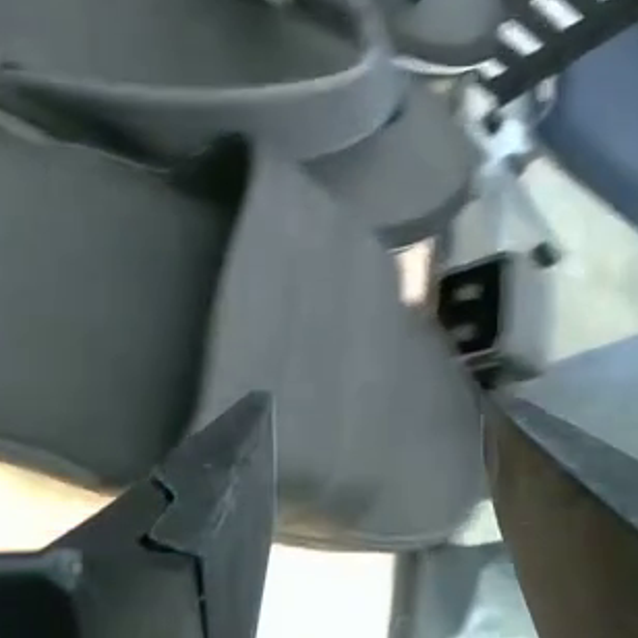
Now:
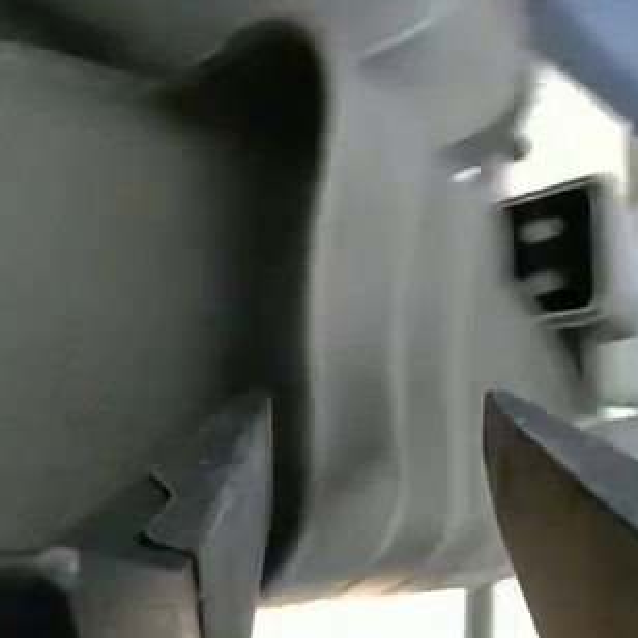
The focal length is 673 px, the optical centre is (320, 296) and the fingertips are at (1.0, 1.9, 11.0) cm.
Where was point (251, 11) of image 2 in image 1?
[224, 128]
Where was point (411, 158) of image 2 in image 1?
[341, 231]
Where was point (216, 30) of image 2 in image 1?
[204, 138]
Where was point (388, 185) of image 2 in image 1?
[319, 245]
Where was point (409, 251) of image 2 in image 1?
[334, 290]
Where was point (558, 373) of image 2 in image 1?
[475, 408]
